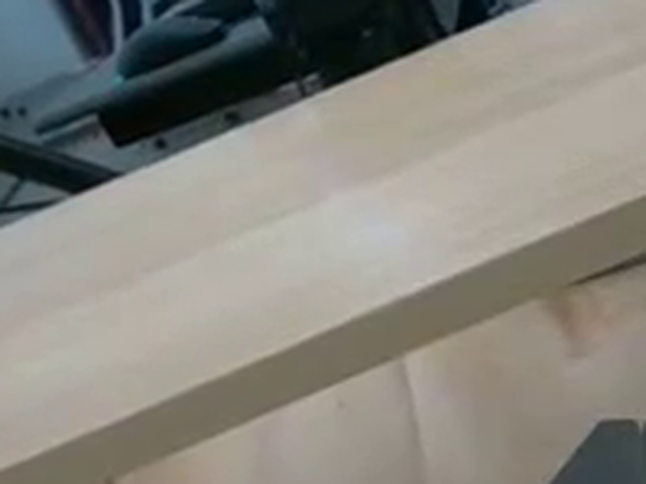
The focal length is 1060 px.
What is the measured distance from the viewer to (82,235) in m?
0.347

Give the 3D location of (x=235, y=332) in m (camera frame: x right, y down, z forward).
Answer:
(-0.017, 0.019, 0.226)

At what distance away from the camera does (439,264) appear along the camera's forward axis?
0.696ft

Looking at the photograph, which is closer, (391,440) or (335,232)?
(335,232)

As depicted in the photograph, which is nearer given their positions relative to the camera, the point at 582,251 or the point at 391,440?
the point at 582,251

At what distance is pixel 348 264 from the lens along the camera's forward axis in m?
0.232

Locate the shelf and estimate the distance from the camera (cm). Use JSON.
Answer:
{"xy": [436, 170], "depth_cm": 26.0}

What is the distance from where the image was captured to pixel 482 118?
0.282 metres

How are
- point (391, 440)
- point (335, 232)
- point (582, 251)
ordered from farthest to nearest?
point (391, 440), point (335, 232), point (582, 251)

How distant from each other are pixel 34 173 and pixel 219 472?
338mm

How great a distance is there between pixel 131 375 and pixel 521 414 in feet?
0.703

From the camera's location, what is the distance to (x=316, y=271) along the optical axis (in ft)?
0.776

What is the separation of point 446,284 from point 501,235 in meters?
0.017

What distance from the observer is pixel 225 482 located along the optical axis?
46.5 cm

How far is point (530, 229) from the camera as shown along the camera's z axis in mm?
207

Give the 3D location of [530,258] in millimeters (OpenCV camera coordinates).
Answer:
(41, 3, 203)

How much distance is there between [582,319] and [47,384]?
10.51 inches

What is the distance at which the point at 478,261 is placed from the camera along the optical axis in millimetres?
205
